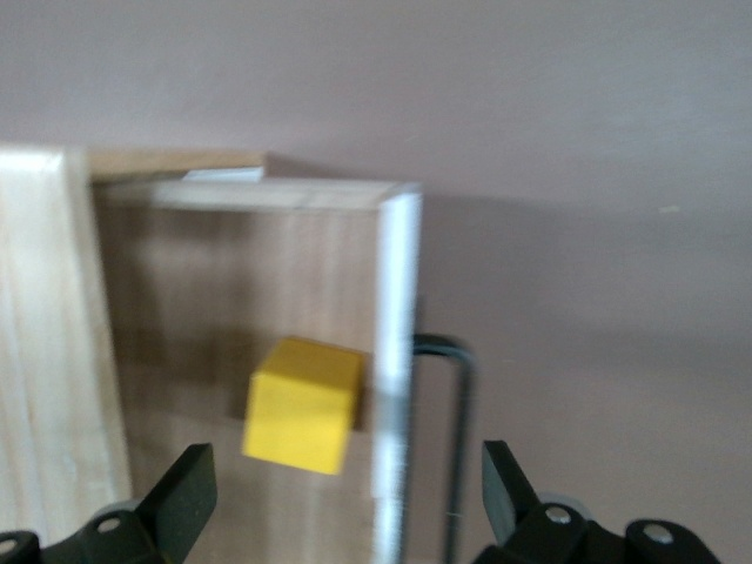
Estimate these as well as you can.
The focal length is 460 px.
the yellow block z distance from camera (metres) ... 0.204
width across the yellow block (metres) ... 0.049
